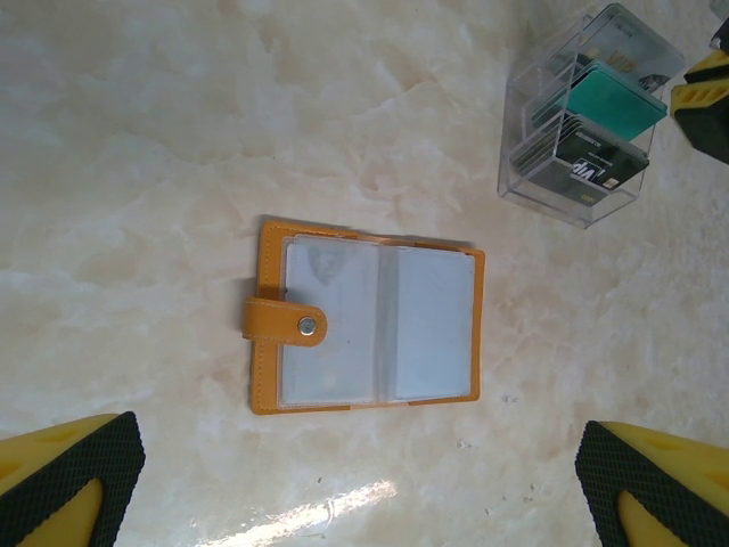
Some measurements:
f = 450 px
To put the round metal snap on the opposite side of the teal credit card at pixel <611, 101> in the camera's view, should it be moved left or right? right
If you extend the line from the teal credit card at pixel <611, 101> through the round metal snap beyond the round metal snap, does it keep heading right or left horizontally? left
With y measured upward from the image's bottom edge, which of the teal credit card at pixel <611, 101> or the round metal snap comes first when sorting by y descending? the teal credit card
